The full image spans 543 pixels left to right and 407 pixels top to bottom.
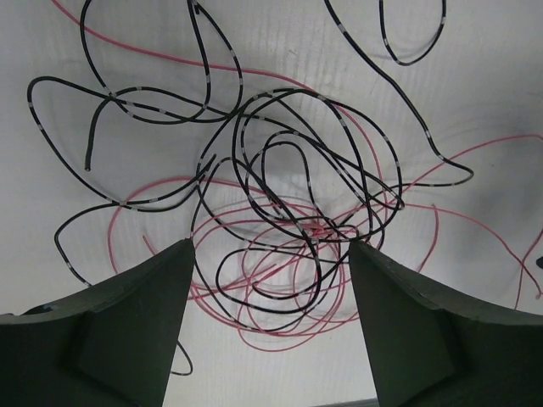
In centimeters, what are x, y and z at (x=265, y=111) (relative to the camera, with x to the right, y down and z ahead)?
(-0.4, -4.8, 16.4)

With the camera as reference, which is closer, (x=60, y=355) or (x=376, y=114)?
(x=60, y=355)

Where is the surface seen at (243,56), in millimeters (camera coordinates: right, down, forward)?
(-14, -69, 151)

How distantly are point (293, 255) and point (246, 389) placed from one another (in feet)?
0.429

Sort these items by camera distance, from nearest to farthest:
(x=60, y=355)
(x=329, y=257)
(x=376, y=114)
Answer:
(x=60, y=355) < (x=376, y=114) < (x=329, y=257)

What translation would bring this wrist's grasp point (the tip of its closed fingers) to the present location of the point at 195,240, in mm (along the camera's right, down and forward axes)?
(-43, 1, 41)

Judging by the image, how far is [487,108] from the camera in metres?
0.184

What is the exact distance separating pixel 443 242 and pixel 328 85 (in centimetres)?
13.6

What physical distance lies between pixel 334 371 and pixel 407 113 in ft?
0.684

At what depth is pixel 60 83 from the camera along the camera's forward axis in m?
0.143

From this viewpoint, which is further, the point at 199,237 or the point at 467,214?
the point at 467,214

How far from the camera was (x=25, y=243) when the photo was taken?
6.84 inches

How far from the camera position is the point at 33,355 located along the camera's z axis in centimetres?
5.4

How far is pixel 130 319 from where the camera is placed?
0.089m

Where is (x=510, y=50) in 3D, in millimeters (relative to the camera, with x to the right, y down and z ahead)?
(123, -82, 171)

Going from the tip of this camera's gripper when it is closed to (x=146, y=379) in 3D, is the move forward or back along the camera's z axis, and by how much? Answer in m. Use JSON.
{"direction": "back", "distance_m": 0.049}

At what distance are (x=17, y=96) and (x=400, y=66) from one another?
177 millimetres

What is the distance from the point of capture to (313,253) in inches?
8.17

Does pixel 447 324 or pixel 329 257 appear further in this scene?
pixel 329 257

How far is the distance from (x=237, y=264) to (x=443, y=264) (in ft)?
0.479

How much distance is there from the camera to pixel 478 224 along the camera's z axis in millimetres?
222

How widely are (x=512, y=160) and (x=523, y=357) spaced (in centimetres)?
19.6

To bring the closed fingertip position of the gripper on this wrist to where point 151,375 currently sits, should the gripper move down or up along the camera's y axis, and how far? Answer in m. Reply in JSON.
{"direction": "down", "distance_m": 0.035}

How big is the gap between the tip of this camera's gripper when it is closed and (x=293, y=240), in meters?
0.055

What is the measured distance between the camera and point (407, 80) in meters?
0.169

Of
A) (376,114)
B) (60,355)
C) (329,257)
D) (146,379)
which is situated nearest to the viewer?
(60,355)

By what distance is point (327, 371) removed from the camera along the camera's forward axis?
26.9cm
